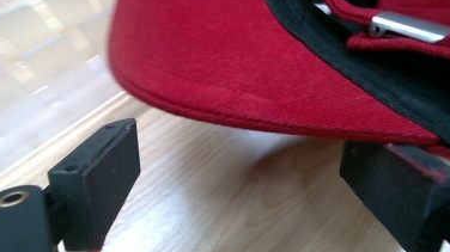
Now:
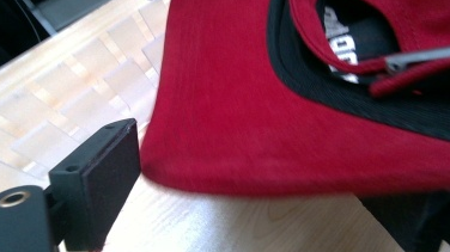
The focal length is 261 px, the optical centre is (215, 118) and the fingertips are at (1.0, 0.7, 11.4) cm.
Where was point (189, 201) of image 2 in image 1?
[172, 180]
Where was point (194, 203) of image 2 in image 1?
[177, 183]
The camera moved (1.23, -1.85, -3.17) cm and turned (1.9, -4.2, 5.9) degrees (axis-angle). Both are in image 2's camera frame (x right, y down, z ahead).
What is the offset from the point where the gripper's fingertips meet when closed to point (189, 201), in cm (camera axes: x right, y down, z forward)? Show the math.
Match in image 1: (172, 180)
Lens distortion: small
Corrected for the turn = (172, 180) rotated by (-1.9, 4.2, -5.9) degrees = (198, 192)
Disparity in x = 198 - 189 = 9 px, too small to triangulate
Depth ≈ 24.1 cm
Right of the camera = (x - centre x) * depth / focal length = (189 - 215) * 24.1 / 261 = -2.4 cm
Down from the camera = (y - centre y) * depth / focal length = (201 - 118) * 24.1 / 261 = 7.7 cm
Offset = (right, down, depth) - fingertips = (-2.4, 7.7, 24.1) - (1.0, 0.7, 11.4) = (-3.4, 7.0, 12.7) cm
Would the fingertips close on that exact spot? no
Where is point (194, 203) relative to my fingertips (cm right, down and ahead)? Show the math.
Match in image 1: (177, 183)
Lens distortion: small
Corrected for the turn = (177, 183) rotated by (-1.9, 4.2, -5.9) degrees = (203, 194)
Disparity in x = 203 - 194 = 9 px, too small to triangulate
Depth ≈ 24.1 cm
Right of the camera = (x - centre x) * depth / focal length = (194 - 215) * 24.1 / 261 = -1.9 cm
Down from the camera = (y - centre y) * depth / focal length = (203 - 118) * 24.1 / 261 = 7.8 cm
Offset = (right, down, depth) - fingertips = (-1.9, 7.8, 24.1) - (1.0, 0.7, 11.4) = (-2.9, 7.1, 12.7) cm
Would the fingertips close on that exact spot? no
